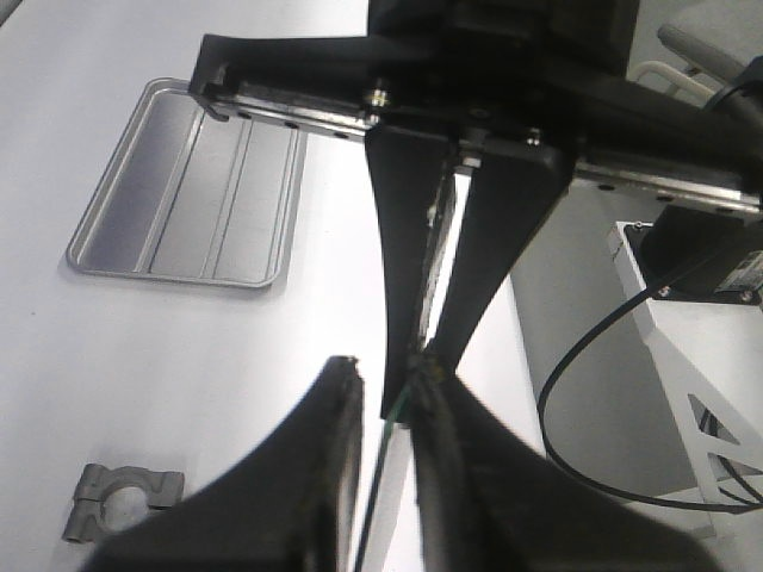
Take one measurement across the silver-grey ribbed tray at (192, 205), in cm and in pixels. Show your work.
Actual size ≈ 15.8 cm
Opposite edges: (108, 166), (286, 242)
Size in pixels = √((286 − 108)² + (242 − 166)²) = 194 px
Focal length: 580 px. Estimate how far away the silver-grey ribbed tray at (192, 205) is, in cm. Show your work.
Distance from the camera = focal length × actual size ÷ size in pixels = 580 × 15.8 ÷ 194 = 47.2 cm
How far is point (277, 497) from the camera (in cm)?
6.8
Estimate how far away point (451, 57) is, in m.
0.143
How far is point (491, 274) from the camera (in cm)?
14.2
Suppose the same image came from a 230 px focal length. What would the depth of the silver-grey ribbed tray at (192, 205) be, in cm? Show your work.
Distance from the camera = focal length × actual size ÷ size in pixels = 230 × 15.8 ÷ 194 = 18.7 cm
